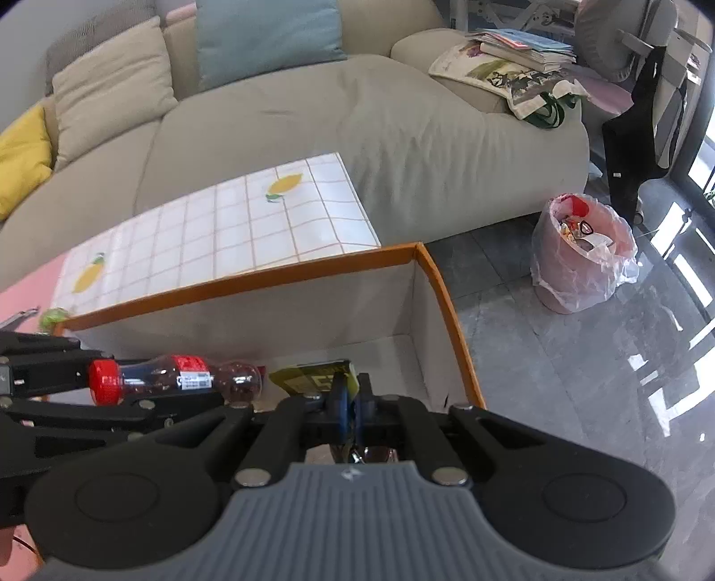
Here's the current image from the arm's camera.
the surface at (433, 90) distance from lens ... 64.3 cm.
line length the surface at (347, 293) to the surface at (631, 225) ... 111.4 cm.
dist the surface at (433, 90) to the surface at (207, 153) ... 51.2 cm.
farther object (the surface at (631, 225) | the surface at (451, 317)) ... The surface at (631, 225).
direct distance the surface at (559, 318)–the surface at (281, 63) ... 103.5 cm.
